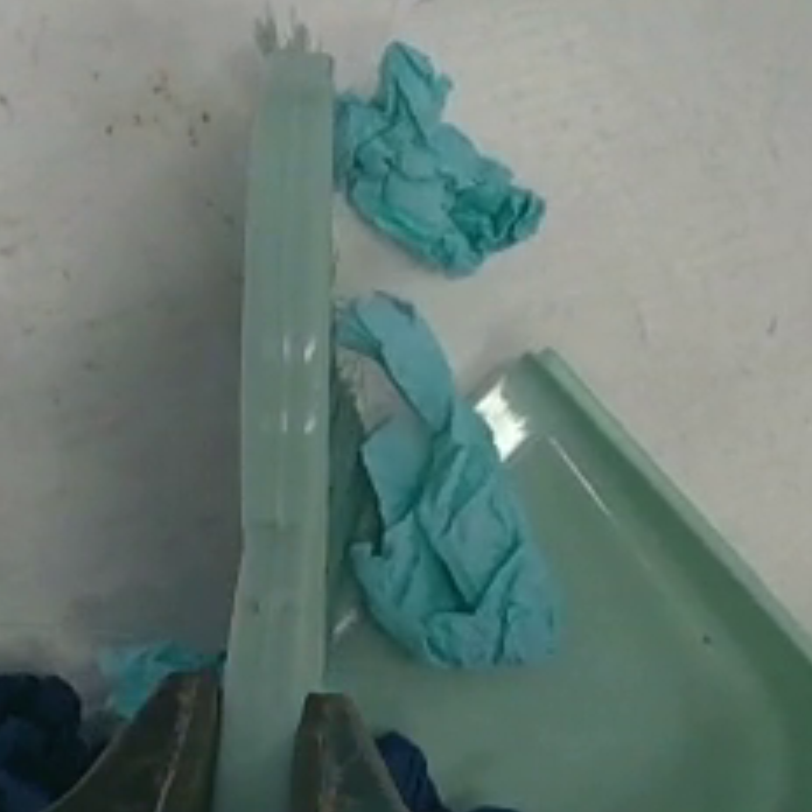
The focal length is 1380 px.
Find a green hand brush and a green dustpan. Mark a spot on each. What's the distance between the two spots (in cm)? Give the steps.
Green hand brush: at (292, 365), depth ~ 16.2 cm
Green dustpan: at (684, 719), depth ~ 31.2 cm
Offset in the image plane ~ 10.5 cm
Depth offset = 31.2 - 16.2 = 15.0 cm
Total distance = sqrt(offset in the image plane**2 + depth offset**2) = sqrt(10.5**2 + 15.0**2) = 18.3 cm
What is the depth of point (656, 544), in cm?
30.5
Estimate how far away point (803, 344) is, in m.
0.319
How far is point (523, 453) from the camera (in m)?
0.293
